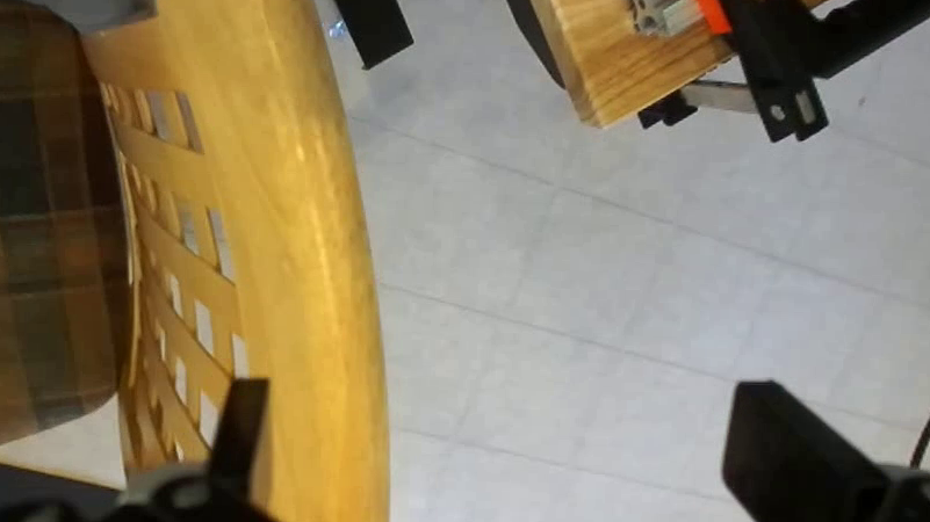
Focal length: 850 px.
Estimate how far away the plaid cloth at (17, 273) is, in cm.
79.2
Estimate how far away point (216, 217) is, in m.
0.386
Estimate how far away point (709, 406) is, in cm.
152.5
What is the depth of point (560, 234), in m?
1.377
